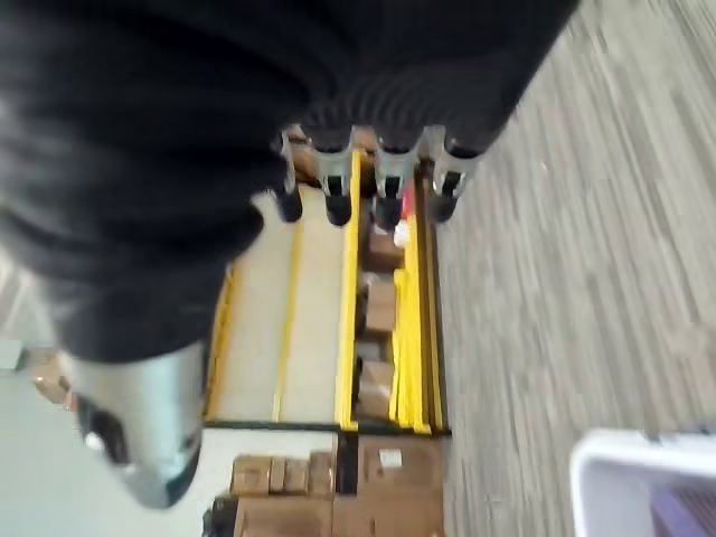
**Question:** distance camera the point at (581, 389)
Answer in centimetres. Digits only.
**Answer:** 105

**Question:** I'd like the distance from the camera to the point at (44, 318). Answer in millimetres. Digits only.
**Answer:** 63

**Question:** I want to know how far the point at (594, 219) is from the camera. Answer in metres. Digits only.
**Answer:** 1.03

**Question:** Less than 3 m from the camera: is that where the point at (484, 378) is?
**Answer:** Yes

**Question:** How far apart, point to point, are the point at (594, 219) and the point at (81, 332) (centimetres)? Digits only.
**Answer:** 126

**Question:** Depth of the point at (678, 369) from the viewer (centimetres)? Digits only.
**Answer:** 78

